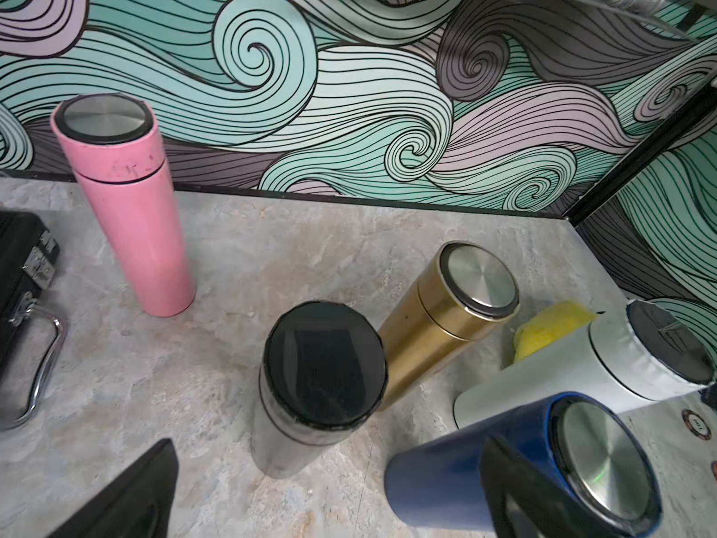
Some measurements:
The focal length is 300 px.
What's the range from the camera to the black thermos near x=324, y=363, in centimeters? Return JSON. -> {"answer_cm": 14}
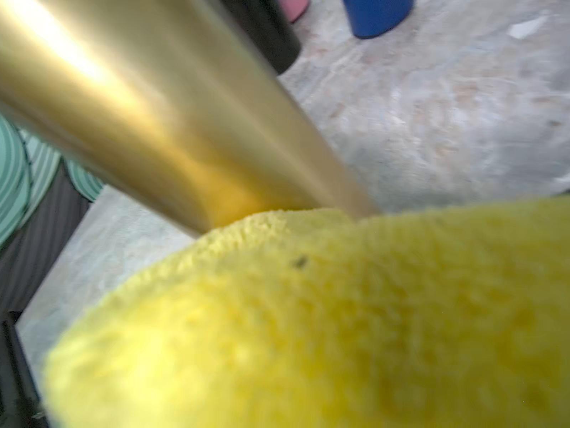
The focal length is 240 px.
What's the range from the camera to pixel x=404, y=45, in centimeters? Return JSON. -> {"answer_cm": 22}
